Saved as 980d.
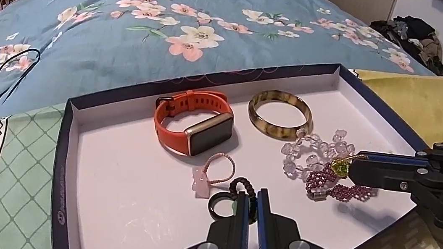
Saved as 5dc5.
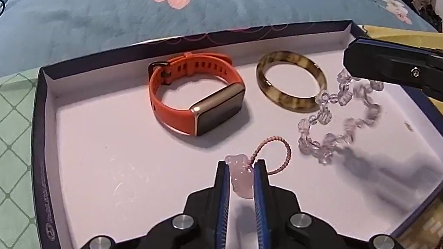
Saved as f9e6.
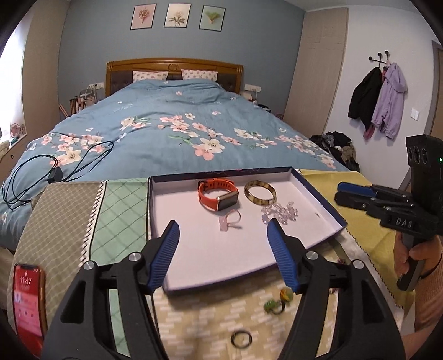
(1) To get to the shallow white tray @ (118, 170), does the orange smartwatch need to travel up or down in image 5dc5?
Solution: Down
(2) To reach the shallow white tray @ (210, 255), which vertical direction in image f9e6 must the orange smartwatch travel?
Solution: Down
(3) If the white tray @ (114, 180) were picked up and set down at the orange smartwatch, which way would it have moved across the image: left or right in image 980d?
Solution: Right
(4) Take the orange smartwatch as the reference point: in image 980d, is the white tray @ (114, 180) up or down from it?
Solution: Down
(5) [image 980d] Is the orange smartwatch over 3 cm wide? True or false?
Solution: True
